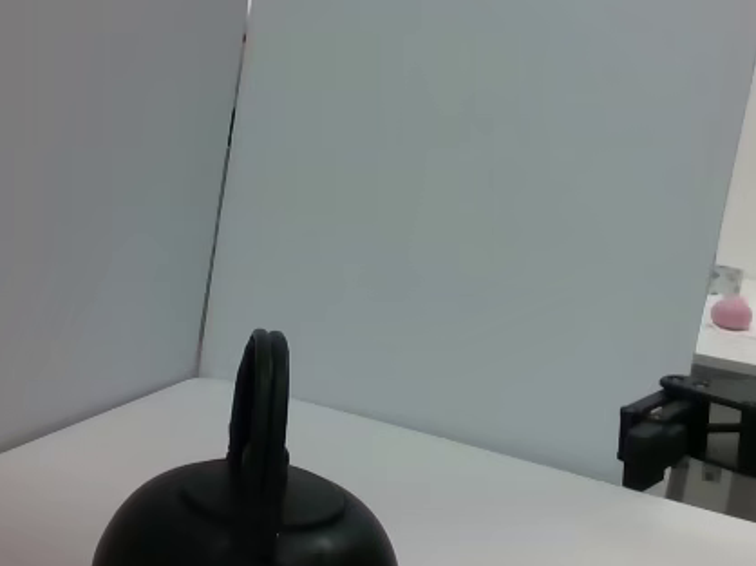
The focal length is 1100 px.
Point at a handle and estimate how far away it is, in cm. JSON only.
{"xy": [257, 451], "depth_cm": 45.1}
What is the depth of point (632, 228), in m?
0.826
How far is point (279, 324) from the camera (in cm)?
93.9
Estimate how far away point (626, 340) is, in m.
0.836
